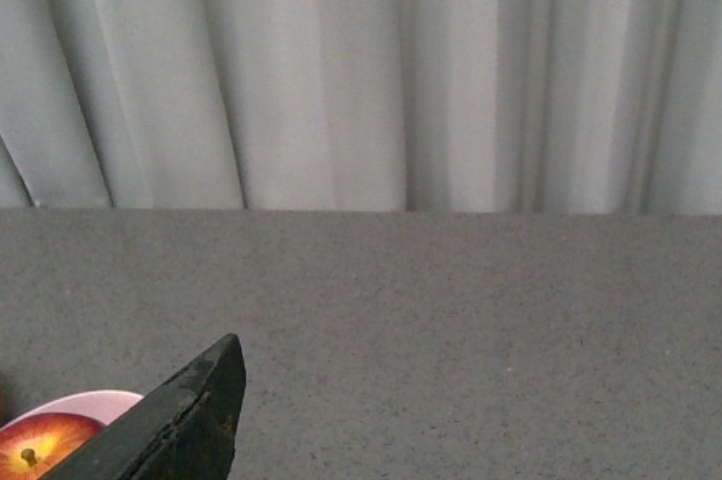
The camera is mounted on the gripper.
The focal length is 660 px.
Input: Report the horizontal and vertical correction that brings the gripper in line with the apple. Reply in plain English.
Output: I'd say 241 mm to the left and 224 mm down.
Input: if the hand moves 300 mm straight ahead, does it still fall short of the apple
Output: no
